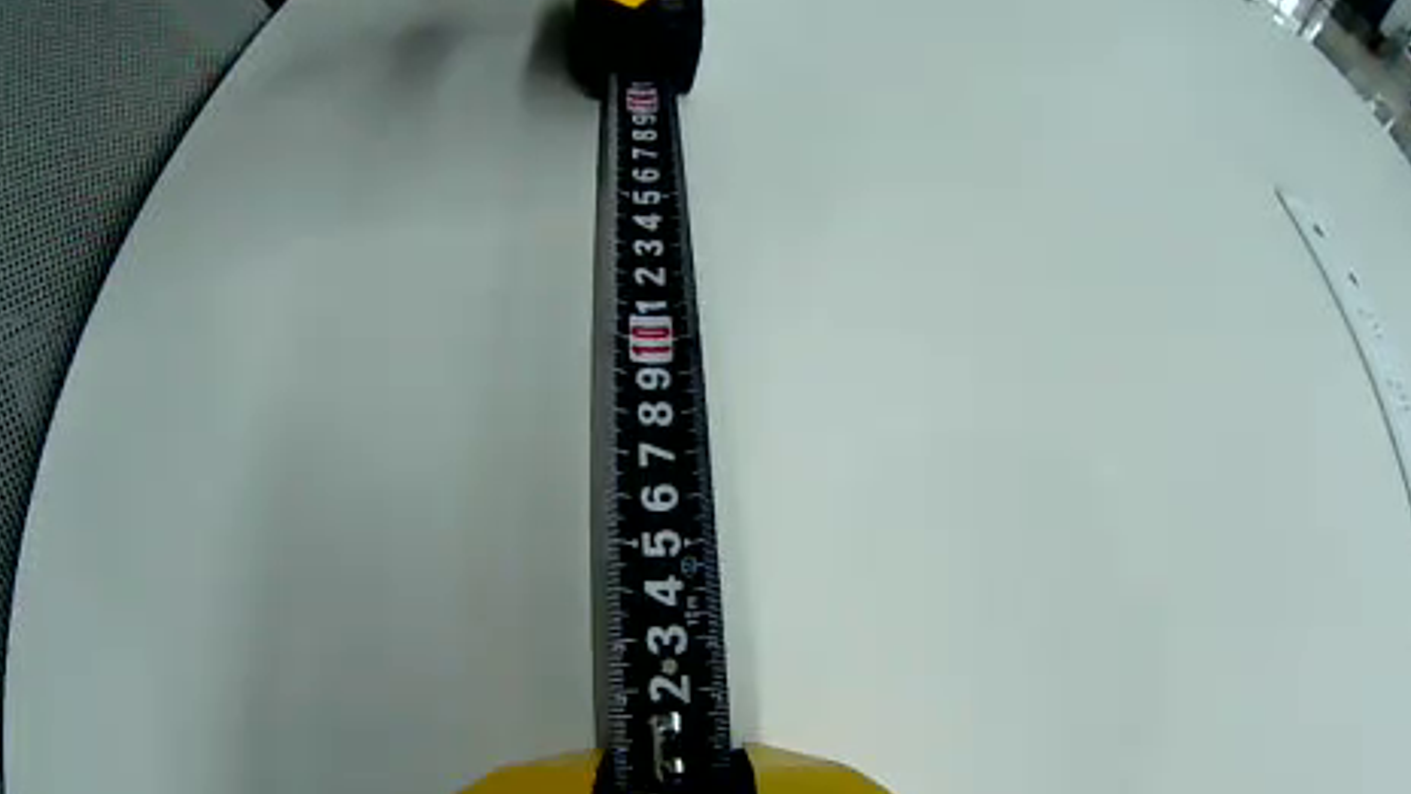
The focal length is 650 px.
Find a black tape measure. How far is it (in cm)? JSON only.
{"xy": [664, 646], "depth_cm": 11.6}
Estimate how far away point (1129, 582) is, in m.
0.14
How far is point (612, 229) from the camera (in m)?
0.16
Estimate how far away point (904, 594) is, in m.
0.14
